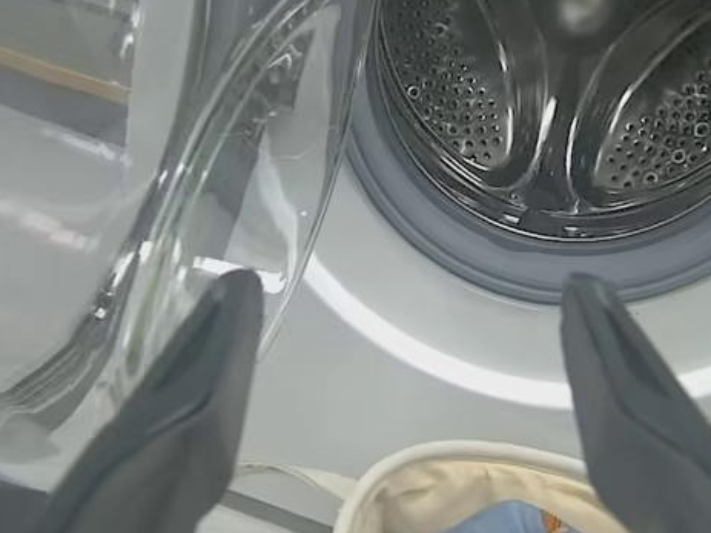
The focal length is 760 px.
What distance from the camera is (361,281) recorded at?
58.6 cm

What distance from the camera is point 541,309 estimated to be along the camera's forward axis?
553mm

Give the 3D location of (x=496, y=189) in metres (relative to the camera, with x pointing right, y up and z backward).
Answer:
(0.100, 0.055, -0.528)

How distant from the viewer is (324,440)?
0.658 m

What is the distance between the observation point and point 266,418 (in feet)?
2.171

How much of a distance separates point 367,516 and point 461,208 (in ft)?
0.724

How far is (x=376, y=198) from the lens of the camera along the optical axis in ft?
1.778

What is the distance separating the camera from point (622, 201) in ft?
1.672

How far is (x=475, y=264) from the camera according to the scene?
549 millimetres

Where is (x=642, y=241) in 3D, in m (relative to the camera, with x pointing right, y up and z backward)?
(0.200, 0.017, -0.509)

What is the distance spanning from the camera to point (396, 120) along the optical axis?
20.37 inches
